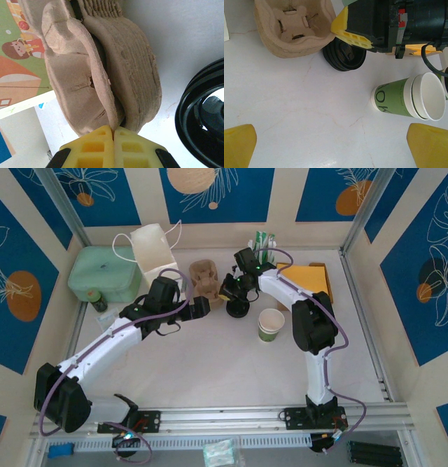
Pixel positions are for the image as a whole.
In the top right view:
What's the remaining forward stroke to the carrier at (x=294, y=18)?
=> 7.5 in
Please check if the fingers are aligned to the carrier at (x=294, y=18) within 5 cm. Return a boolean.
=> false
